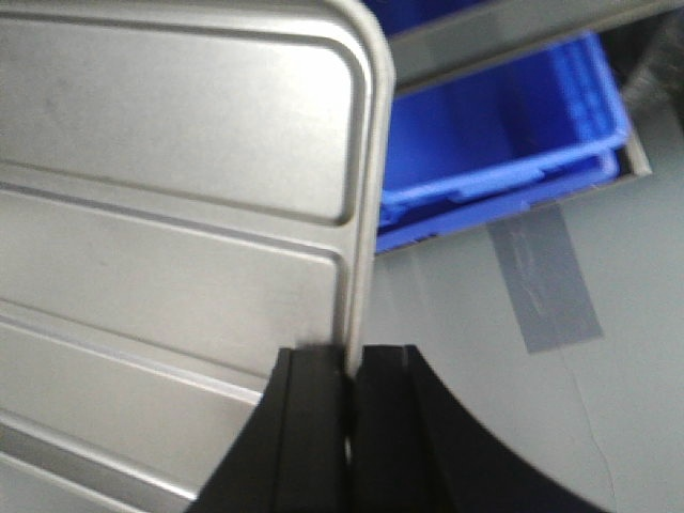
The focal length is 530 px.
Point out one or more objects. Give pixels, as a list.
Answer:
- grey tape strip (545,277)

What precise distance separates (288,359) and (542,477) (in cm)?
5.6

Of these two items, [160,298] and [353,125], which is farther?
[160,298]

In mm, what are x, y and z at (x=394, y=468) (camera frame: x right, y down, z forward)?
(8, 34, 80)

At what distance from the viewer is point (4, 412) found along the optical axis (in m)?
0.183

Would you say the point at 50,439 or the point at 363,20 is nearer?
the point at 363,20

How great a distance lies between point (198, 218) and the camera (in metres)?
0.136

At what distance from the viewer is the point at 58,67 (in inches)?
5.69

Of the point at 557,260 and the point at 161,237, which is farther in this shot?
the point at 557,260

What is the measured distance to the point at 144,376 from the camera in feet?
0.514

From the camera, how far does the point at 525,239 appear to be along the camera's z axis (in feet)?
3.286

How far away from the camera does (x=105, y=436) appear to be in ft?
0.560

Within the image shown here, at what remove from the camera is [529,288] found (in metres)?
0.986

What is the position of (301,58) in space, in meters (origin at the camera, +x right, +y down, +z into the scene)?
(-0.009, -0.041, 0.120)

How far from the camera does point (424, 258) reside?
1.025 metres

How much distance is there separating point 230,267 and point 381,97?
59 millimetres

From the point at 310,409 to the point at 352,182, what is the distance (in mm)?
54

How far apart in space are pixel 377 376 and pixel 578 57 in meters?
0.690
